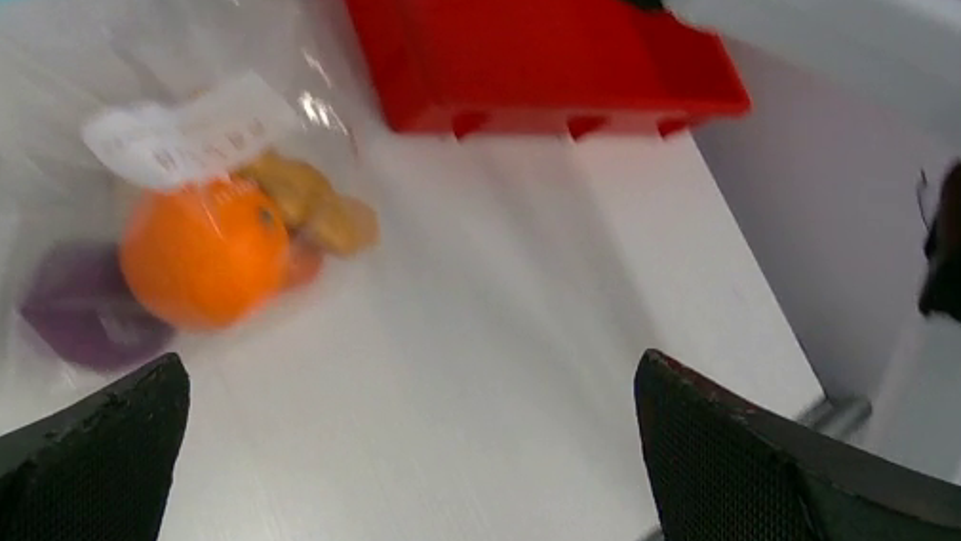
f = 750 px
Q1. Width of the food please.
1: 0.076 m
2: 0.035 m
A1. 1

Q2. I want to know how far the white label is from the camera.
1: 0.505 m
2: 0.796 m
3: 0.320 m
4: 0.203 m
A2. 3

